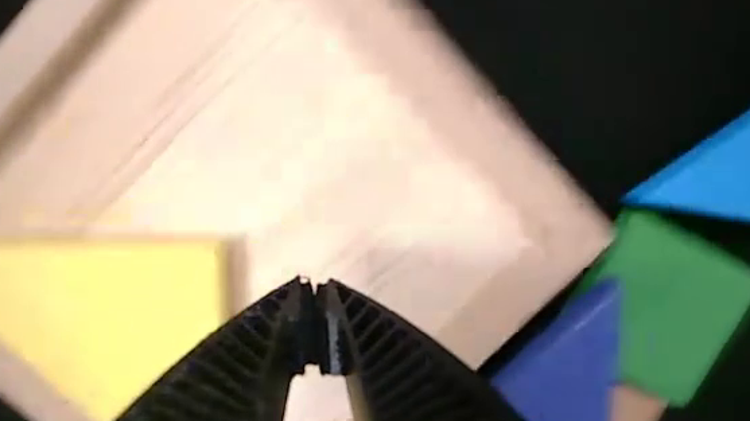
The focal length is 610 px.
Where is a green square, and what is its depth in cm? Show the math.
Position in the image: (688, 292)
Opposite edges: (621, 373), (699, 238)
Size in pixels = √((699 − 621)² + (373 − 238)²) = 156 px
Real size ≈ 3.7 cm
Depth = focal length × real size / size in pixels = 610 × 3.7 / 156 = 14.5 cm
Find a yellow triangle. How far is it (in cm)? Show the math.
Position in the image: (100, 315)
Opposite edges: (81, 242), (81, 408)
Size in pixels = 408 − 242 = 166 px
Real size ≈ 4.1 cm
Depth = focal length × real size / size in pixels = 610 × 4.1 / 166 = 15.1 cm
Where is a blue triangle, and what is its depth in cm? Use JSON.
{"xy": [739, 176], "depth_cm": 14.1}
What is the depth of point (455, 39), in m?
0.14
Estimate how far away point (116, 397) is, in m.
0.15
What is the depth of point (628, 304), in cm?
14.4
